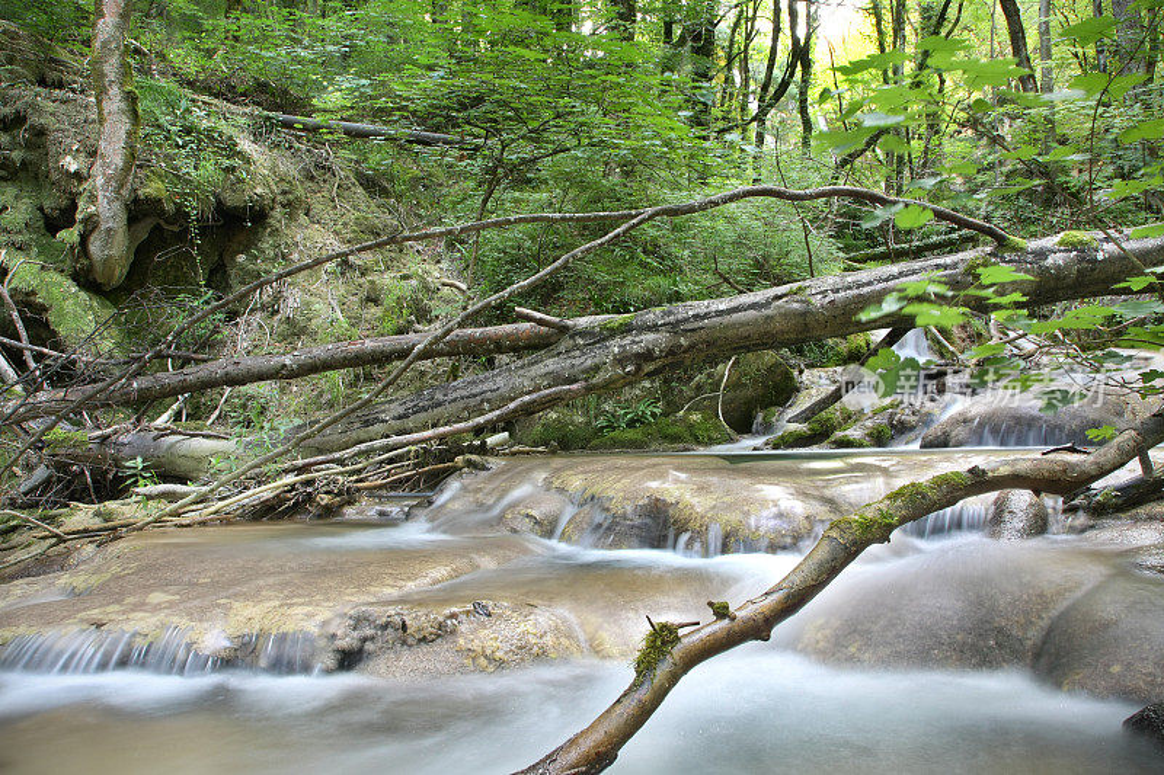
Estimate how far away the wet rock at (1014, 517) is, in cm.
396.5
